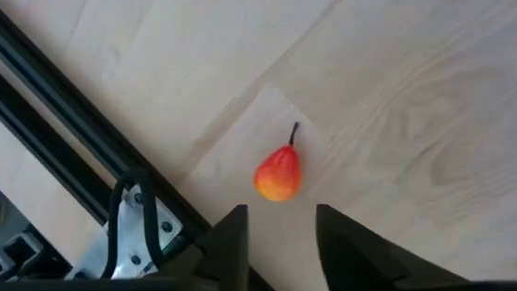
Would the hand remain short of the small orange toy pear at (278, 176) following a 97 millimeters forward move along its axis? no
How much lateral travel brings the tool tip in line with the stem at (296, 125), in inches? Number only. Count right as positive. 0.7
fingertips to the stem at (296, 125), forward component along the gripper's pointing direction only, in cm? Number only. 8.8
